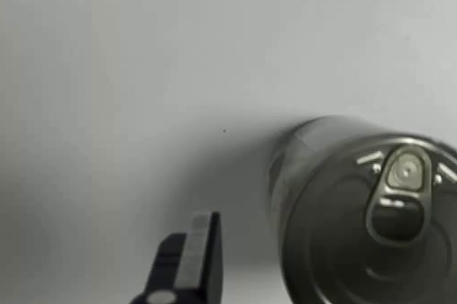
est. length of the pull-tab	2.4 centimetres
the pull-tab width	1.4 centimetres
